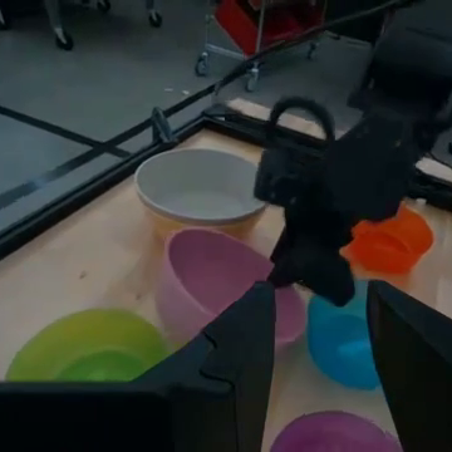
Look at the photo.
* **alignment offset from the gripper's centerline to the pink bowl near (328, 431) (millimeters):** 22 to the right / 206 down
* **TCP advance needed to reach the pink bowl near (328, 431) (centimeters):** 15.3
